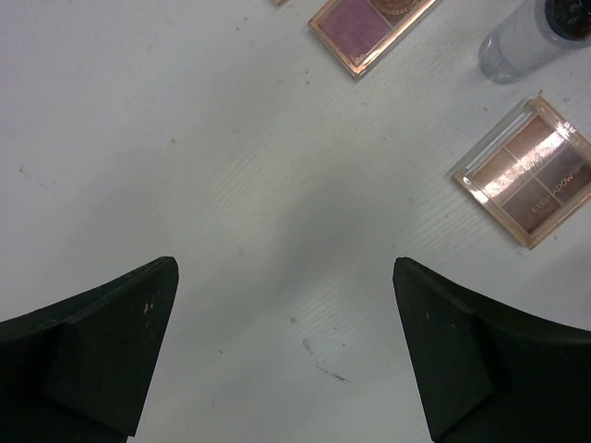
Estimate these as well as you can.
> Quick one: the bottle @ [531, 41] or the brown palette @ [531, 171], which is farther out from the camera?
brown palette
